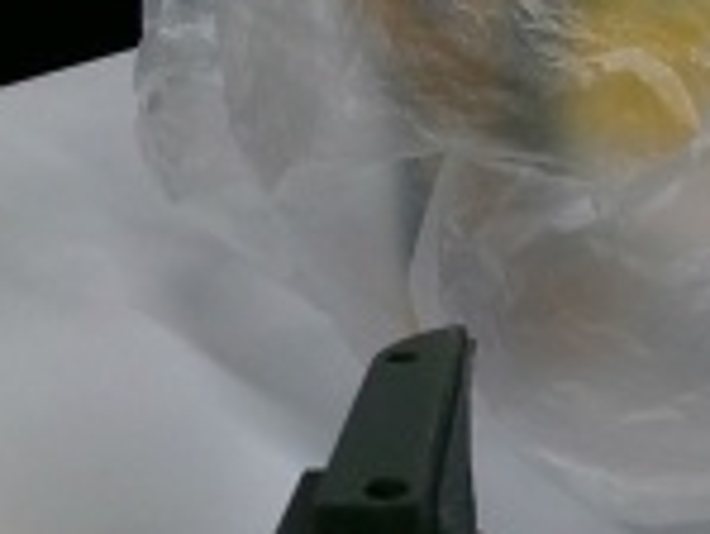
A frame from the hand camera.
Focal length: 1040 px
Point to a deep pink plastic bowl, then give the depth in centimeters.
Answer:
no deep pink plastic bowl in this image
